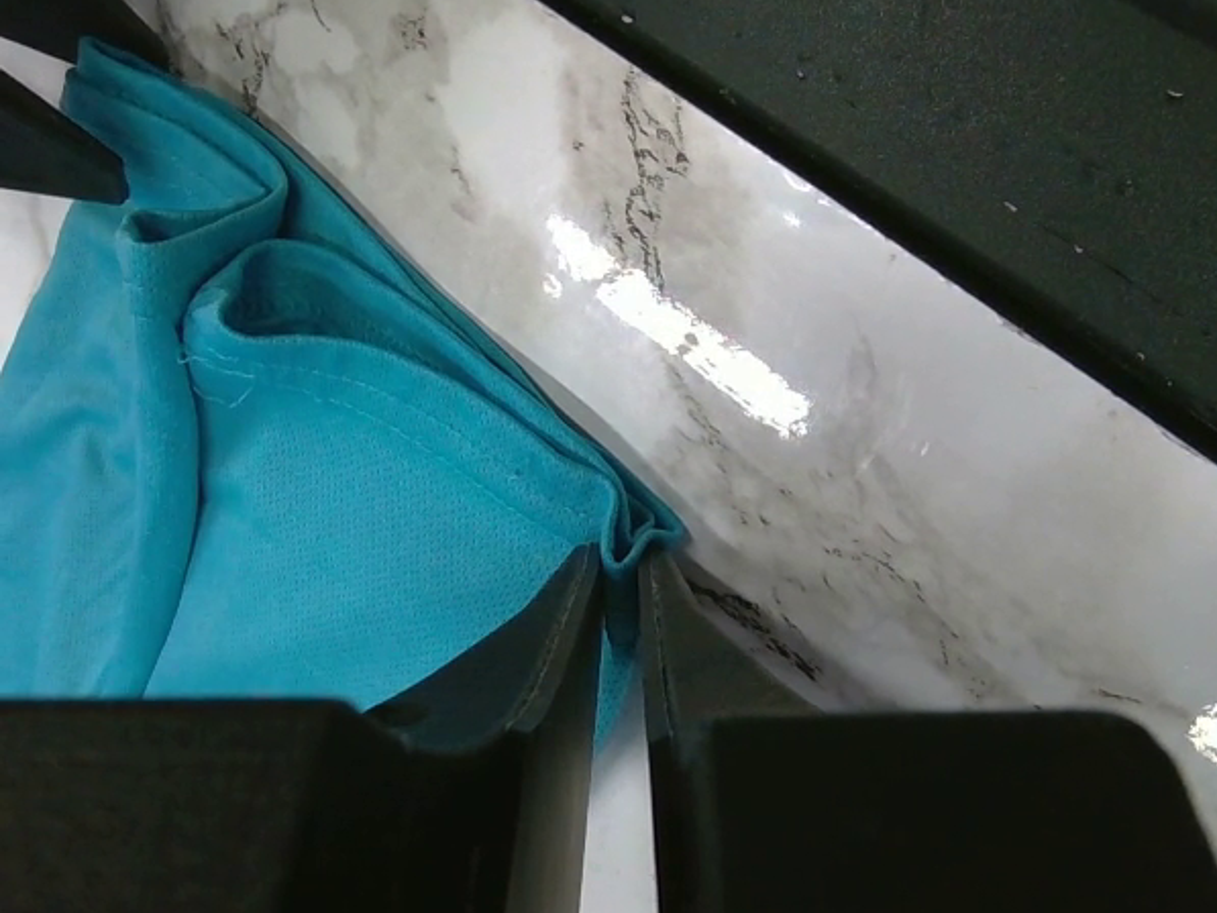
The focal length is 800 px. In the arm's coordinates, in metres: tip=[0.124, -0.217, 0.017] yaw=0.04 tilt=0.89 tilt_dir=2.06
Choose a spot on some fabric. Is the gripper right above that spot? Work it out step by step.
Fabric: pixel (288, 481)
Where the gripper would land: (623, 567)
Error right in the image ≈ -0.087 m
Error up in the image ≈ 0.011 m
Image right, in the arm's axes = (cos(yaw), sin(yaw)) = (cos(0.04), sin(0.04)) = (0.999, 0.040)
Image up, in the arm's axes = (-sin(yaw), cos(yaw)) = (-0.040, 0.999)
Move = error right * image right + error up * image up = -0.087 * (0.999, 0.040) + 0.011 * (-0.040, 0.999) = (-0.087, 0.008) m
New position = tip + move = (0.124, -0.217) + (-0.087, 0.008) = (0.037, -0.209) m
Length of the move = sqrt((-0.087)^2 + 0.008^2) = 0.087 m
Lined up (within 0.02 m)? 0.087 >= 0.02, so no
